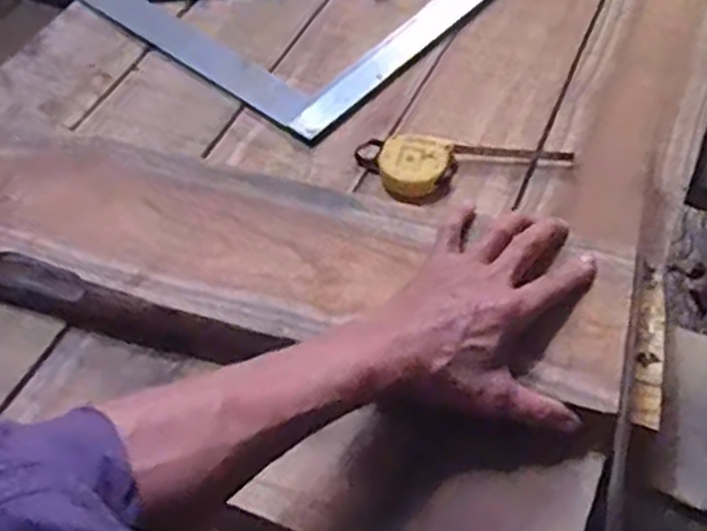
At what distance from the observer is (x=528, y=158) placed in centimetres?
67.1

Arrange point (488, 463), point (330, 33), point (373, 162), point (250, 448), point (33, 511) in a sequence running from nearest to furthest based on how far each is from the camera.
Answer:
point (33, 511), point (250, 448), point (488, 463), point (373, 162), point (330, 33)

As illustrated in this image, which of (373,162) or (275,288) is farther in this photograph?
(373,162)

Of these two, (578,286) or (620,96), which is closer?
(578,286)

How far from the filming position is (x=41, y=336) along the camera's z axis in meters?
0.629

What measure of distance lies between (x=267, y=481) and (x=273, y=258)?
6.08 inches

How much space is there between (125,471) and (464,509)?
0.793 ft

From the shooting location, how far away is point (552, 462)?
53.0 centimetres

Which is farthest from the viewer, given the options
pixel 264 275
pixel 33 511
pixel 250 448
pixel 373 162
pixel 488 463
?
pixel 373 162

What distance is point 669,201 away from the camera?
64.0 cm

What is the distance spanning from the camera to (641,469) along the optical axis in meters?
0.541

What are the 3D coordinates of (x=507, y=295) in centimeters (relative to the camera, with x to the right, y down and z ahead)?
(10.4, 1.9, 52.2)

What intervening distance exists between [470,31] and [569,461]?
43.8 cm

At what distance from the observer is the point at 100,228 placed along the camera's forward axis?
0.631 meters

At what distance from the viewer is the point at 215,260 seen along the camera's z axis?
1.996ft

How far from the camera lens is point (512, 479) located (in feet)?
1.742

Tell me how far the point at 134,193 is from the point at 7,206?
9.4cm

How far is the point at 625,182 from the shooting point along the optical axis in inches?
25.28

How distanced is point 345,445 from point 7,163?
1.147 feet

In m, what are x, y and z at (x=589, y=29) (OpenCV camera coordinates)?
(0.239, -0.238, 0.761)

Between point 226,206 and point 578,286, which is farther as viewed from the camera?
point 226,206

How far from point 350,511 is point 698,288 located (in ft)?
2.672

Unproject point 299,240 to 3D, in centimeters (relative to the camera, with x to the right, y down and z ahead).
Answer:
(-3.7, -2.0, 60.9)
